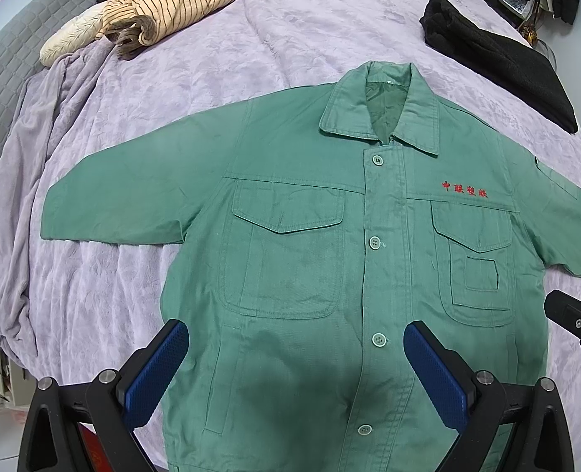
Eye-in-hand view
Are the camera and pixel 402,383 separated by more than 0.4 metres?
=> No.
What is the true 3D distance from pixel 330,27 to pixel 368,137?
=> 0.344 metres.
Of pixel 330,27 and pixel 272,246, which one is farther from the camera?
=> Pixel 330,27.
